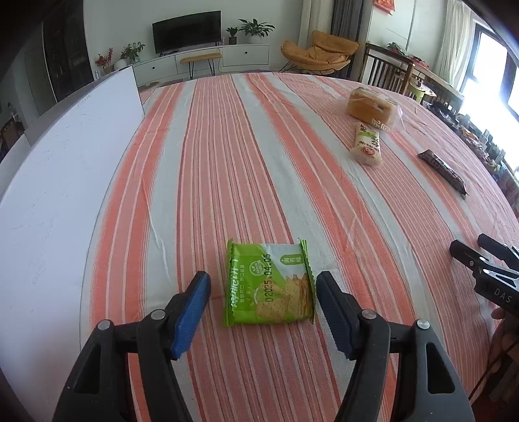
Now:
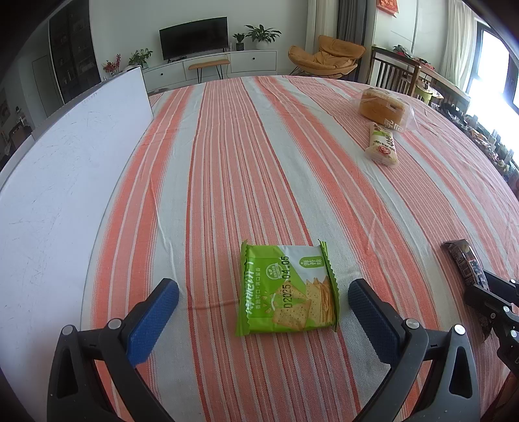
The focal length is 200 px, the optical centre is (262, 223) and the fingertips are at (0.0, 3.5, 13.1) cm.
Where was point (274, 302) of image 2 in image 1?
[256, 296]
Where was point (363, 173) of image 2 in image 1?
[346, 173]
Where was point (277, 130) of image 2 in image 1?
[264, 130]
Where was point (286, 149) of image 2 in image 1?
[272, 150]
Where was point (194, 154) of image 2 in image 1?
[183, 153]
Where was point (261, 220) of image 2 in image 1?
[246, 219]
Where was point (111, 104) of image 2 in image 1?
[104, 106]
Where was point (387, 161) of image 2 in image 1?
[371, 161]
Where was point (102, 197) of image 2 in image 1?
[95, 198]
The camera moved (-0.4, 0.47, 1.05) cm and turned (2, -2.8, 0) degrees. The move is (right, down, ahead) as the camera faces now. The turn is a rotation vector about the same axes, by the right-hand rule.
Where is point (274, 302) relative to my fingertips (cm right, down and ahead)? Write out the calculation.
Same point in image 1: (256, 296)
Lens distortion: small
With the camera's turn undone = (256, 296) rotated by (-2, 2.8, 0) degrees = (266, 304)
Disparity in x = 266 − 274 = -8 px, too small to triangulate
Depth ≈ 9.6 cm
Right of the camera ≈ 0.6 cm
Down from the camera ≈ 4.0 cm
Offset = (right, down, depth) − fingertips = (0.6, 4.0, 9.6) − (0.0, 3.5, 13.1) = (0.6, 0.5, -3.5) cm
Is that point where the fingertips would close? maybe
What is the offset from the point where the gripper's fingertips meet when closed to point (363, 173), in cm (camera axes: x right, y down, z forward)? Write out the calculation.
Same point in image 1: (346, 173)
Lens distortion: too large to triangulate
Depth ≈ 17.4 cm
Right of the camera ≈ 10.0 cm
Down from the camera ≈ -4.9 cm
Offset = (right, down, depth) − fingertips = (10.0, -4.9, 17.4) − (0.0, 3.5, 13.1) = (10.0, -8.4, 4.3) cm
Is that point where the fingertips would close? no
